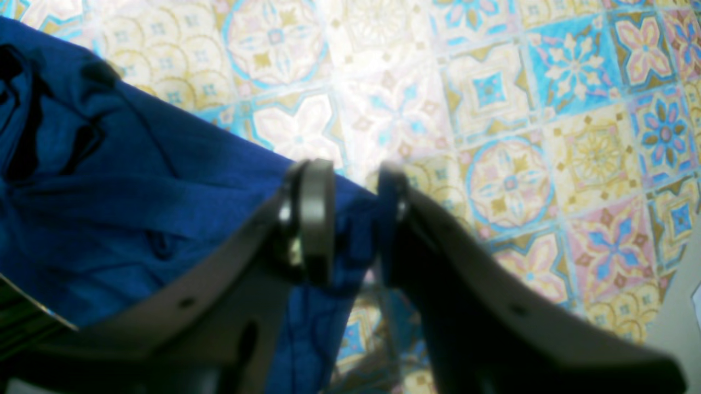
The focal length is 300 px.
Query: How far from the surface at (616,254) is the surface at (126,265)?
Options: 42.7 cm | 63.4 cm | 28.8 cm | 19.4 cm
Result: 42.7 cm
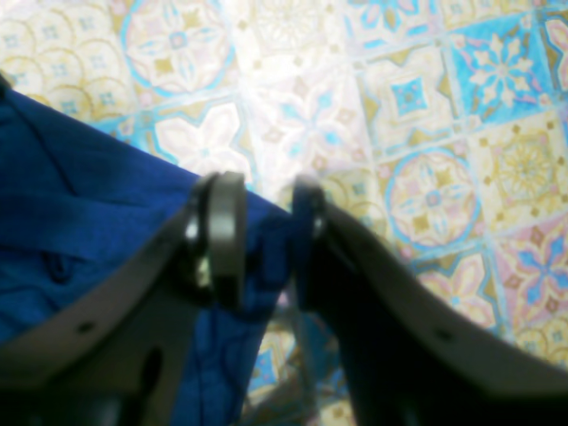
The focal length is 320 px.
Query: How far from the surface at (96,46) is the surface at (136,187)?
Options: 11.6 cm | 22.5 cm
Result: 11.6 cm
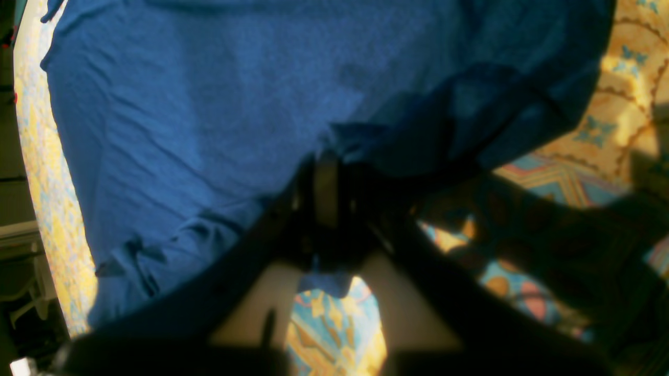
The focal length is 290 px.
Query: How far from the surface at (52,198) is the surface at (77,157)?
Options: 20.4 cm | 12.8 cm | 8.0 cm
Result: 20.4 cm
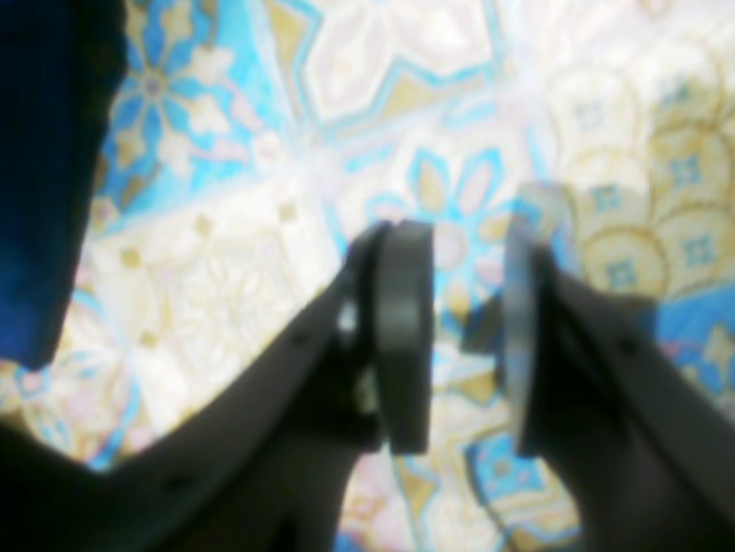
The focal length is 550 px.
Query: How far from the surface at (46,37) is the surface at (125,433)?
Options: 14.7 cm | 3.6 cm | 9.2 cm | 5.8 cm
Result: 14.7 cm
